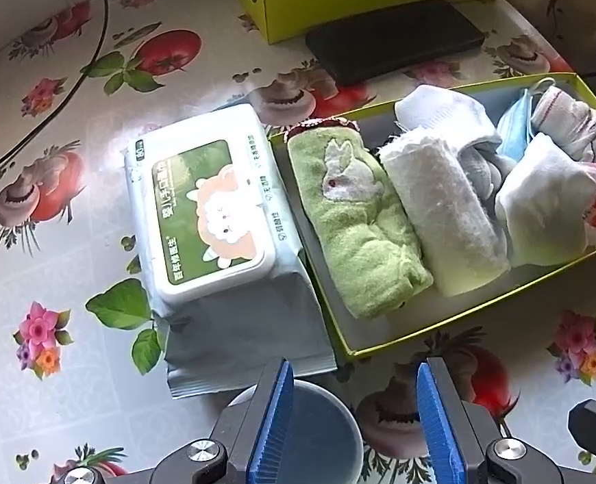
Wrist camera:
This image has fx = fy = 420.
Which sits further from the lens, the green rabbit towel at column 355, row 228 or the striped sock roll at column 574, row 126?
the striped sock roll
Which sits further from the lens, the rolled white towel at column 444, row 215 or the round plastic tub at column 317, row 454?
the rolled white towel
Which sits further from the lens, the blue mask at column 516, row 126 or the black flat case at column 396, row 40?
the black flat case
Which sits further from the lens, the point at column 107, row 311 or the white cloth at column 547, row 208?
the point at column 107, row 311
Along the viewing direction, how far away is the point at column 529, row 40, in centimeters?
~36.3 centimeters
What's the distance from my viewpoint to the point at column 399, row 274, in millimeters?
~217 millimeters
